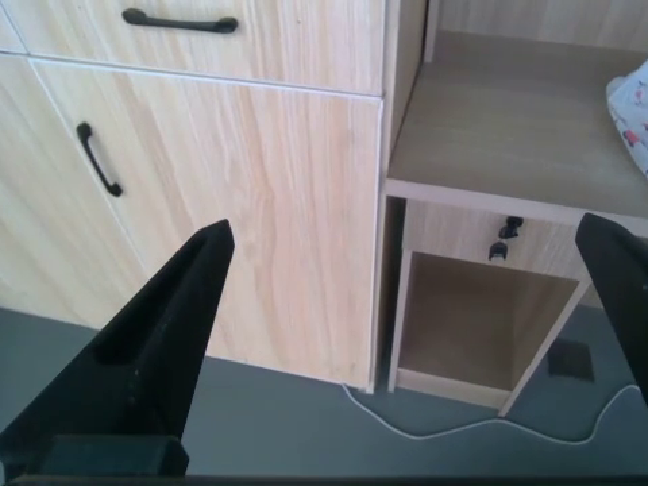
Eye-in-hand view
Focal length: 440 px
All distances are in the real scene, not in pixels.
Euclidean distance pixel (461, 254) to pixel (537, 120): 228 millimetres.
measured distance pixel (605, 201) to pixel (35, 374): 1308 millimetres.
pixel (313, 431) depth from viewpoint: 1034 millimetres.
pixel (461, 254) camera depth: 638 millimetres.
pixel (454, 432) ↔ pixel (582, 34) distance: 867 millimetres.
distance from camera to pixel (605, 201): 524 millimetres.
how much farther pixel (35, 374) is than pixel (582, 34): 410 millimetres.
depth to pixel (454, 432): 1008 millimetres.
